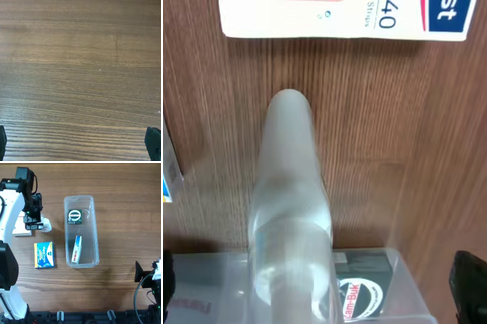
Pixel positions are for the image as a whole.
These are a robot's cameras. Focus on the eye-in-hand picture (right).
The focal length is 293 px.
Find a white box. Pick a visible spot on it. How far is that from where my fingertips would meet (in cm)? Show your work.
Where the fingertips would meet: pixel (310, 266), depth ≈ 9.5 cm
White box: pixel (346, 18), depth ≈ 12.2 cm
Ahead = object depth - fingertip depth = 12.2 - 9.5 = 2.7 cm
Right of the fingertips ≈ 1.5 cm
Down from the fingertips ≈ -9.4 cm
Total distance = sqrt(ahead^2 + right^2 + down^2) = sqrt(2.7^2 + 1.5^2 + (-9.4)^2) = 9.9 cm
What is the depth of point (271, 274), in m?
0.090
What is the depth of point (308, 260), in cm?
9.0
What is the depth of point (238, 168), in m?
0.203
